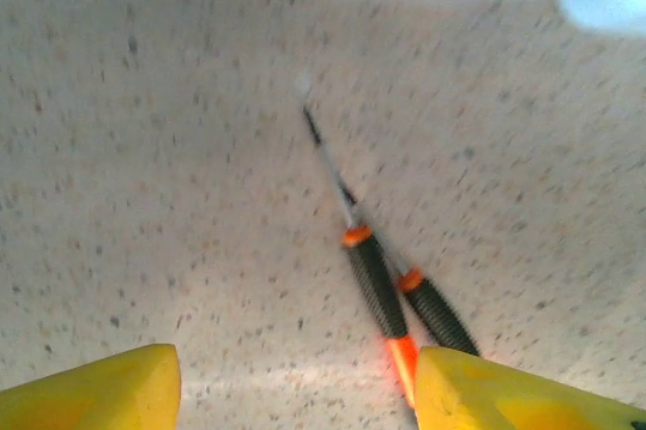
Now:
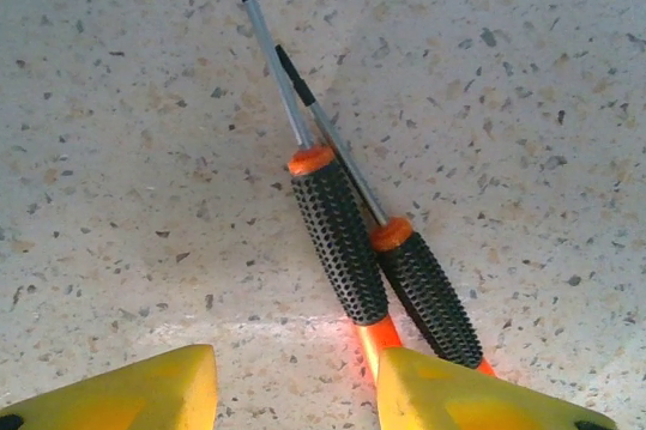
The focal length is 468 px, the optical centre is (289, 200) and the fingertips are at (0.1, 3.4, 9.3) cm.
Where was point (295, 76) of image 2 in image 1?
[351, 182]
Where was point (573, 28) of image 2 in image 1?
[521, 144]
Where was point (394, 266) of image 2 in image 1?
[417, 301]
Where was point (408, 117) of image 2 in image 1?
[422, 203]
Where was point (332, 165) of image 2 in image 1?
[372, 238]
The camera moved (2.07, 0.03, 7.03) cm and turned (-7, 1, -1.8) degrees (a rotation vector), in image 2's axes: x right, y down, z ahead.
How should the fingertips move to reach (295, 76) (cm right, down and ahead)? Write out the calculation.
Same point in image 1: (351, 182)
Lens distortion: small
Without the rotation = (351, 182) rotated by (7, -1, 1.8) degrees = (345, 126)
Disparity in x = 345 - 295 = 50 px
Pixels from centre = 345 - 289 = 56 px
Depth = (focal length * move right - pixels from centre * move ahead) / disparity = (468 * 2.07 - 56 * 7.03) / 50 = (968.76 - 393.68) / 50 = 575.08 / 50 = 11.5 cm
Right of the camera = (x - centre x) * depth / focal length = (295 - 289) * 11.5 / 468 = 0.1 cm
Down from the camera = (y - centre y) * depth / focal length = (76 - 200) * 11.5 / 468 = -3.0 cm
Offset = (right, down, depth) - fingertips = (0.1, -3.0, 11.5) - (0.1, 3.4, 9.3) = (0.0, -6.4, 2.2) cm
If I closed now, would that point be between the fingertips? no
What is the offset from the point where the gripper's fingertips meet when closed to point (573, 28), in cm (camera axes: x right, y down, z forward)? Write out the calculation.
Same point in image 1: (521, 144)
Lens distortion: small
Without the rotation = (521, 144) rotated by (7, -1, 1.8) degrees = (518, 93)
Disparity in y = 93 - 28 = 65 px
Pixels from centre = 93 - 200 = -107 px
Depth = (focal length * move down - pixels from centre * move ahead) / disparity = (468 * 0.03 - (-107) * 7.03) / 65 = (14.04 - (-752.21)) / 65 = 766.25 / 65 = 11.8 cm
Right of the camera = (x - centre x) * depth / focal length = (573 - 289) * 11.8 / 468 = 7.2 cm
Down from the camera = (y - centre y) * depth / focal length = (28 - 200) * 11.8 / 468 = -4.3 cm
Offset = (right, down, depth) - fingertips = (7.2, -4.3, 11.8) - (0.1, 3.4, 9.3) = (7.1, -7.7, 2.5) cm
If I closed now, would that point be between the fingertips? no
